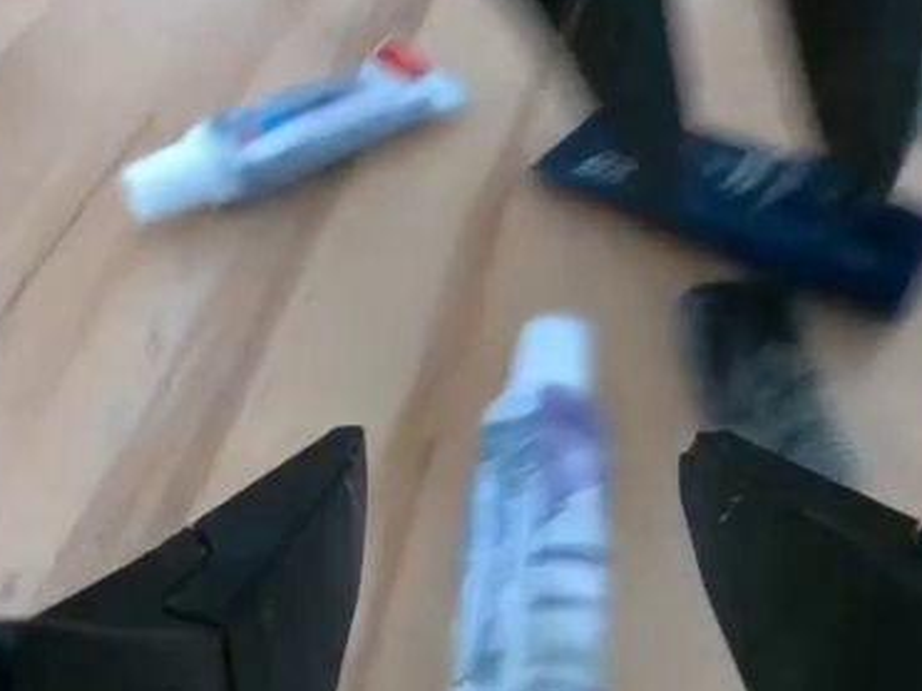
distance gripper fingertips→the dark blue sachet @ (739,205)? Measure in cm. 11.9 centimeters
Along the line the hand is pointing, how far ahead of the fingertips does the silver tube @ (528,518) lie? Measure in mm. 29 millimeters
